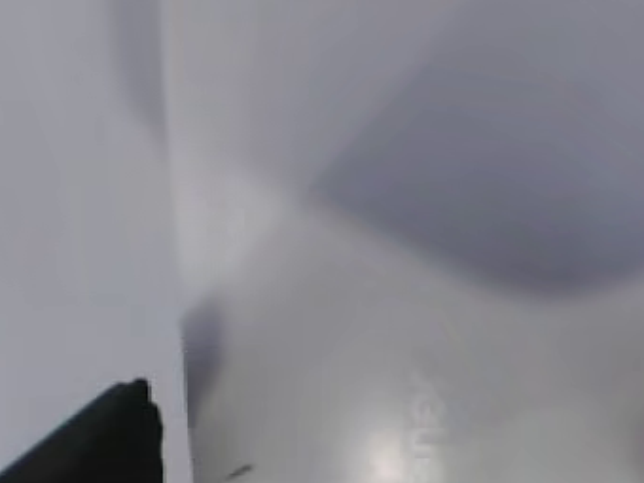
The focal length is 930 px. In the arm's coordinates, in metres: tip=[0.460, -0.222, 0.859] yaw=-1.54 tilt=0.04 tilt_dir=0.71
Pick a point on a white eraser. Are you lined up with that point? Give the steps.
White eraser: pixel (432, 260)
Going straight down, the gripper lands at: (425, 436)
Error right in the picture ≈ 0.001 m
Error up in the picture ≈ 0.025 m
Picture right, in the arm's axes = (cos(yaw), sin(yaw)) = (cos(-1.54), sin(-1.54)) = (0.031, -1.000)
Picture up, in the arm's axes = (-sin(yaw), cos(yaw)) = (1.000, 0.031)
Move = error right * picture right + error up * picture up = 0.001 * (0.031, -1.000) + 0.025 * (1.000, 0.031) = (0.025, 0.000) m
Target = tip + move = (0.460, -0.222) + (0.025, 0.000) = (0.485, -0.222) m
Distance to move = sqrt(0.025^2 + 0.000^2) = 0.025 m
Lined up (within 0.02 m)? 0.025 >= 0.02, so no
